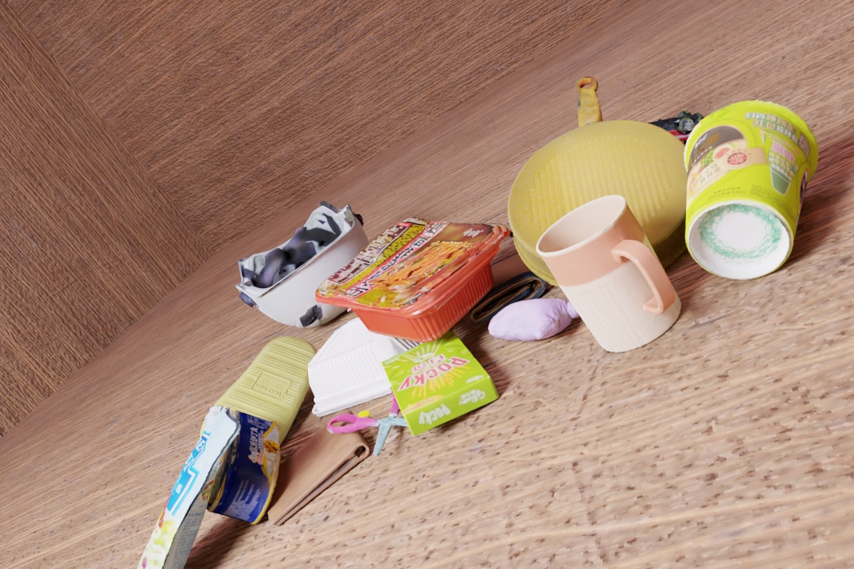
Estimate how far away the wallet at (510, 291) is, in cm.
83.9
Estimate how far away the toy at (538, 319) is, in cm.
70.8
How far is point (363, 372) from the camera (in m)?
0.84
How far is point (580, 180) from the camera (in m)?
0.75
